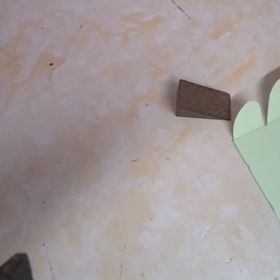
For a two-finger grasp, how wide is the brown wedge seen at x=203, y=105? In centimeters, please. Roughly is fine. Reply in plain English.
3 cm wide.
What is the distance between the camera and the brown wedge seen at x=203, y=105? In centimeters, please. Roughly is fine. Reply in plain English.
Roughly 27 cm from the viewpoint.
